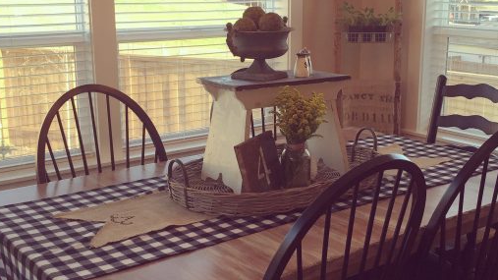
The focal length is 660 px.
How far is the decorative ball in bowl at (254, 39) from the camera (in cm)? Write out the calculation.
Edge pixels: (258, 6), (258, 81)
True size: about 23.0 cm
Size in pixels = 81 - 6 = 75 px
Distance from the camera = focal length * true size / size in pixels = 660 * 23.0 / 75 = 202.4 cm
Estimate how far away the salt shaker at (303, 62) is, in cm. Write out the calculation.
Edge pixels: (303, 48), (303, 77)
True size: about 9.2 cm
Size in pixels = 77 - 48 = 29 px
Distance from the camera = focal length * true size / size in pixels = 660 * 9.2 / 29 = 209.4 cm
